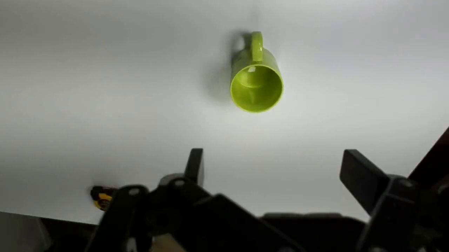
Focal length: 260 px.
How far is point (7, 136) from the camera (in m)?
0.605
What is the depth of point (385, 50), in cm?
46.5
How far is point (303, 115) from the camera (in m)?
0.548
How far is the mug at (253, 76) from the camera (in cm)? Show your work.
True size ≈ 14.3 cm
Edges: (245, 33), (261, 112)
Size in pixels = √((261 − 245)² + (112 − 33)²) = 81 px
Distance from the camera = focal length × true size / size in pixels = 260 × 14.3 / 81 = 45.9 cm
